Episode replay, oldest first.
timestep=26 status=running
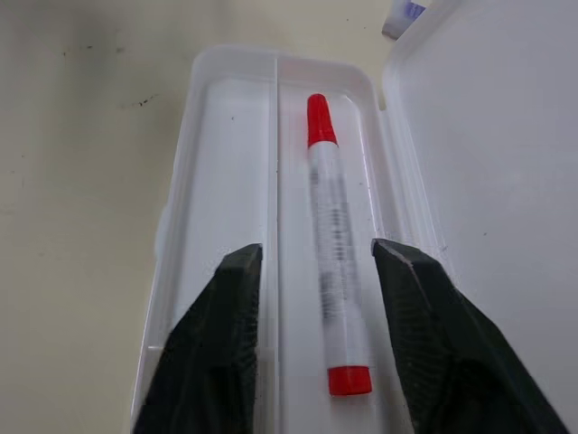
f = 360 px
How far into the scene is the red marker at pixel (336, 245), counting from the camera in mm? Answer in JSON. {"value_mm": 130}
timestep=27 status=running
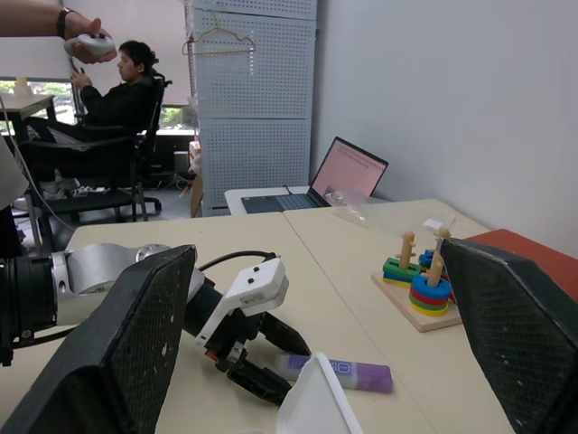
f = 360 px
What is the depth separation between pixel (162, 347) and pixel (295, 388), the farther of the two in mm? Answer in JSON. {"value_mm": 210}
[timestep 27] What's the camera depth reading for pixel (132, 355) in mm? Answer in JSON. {"value_mm": 63}
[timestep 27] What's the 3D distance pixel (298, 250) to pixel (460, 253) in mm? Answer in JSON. {"value_mm": 573}
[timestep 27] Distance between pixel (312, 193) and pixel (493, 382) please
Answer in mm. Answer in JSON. {"value_mm": 1335}
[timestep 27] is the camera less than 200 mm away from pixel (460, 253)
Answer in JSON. {"value": true}
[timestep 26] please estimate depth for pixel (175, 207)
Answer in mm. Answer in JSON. {"value_mm": 131}
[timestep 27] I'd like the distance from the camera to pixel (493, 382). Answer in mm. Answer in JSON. {"value_mm": 79}
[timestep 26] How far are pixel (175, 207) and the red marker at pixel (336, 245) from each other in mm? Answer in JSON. {"value_mm": 61}
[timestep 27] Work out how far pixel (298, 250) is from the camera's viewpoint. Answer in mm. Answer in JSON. {"value_mm": 661}
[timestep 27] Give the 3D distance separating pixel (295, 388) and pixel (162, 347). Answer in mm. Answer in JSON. {"value_mm": 240}
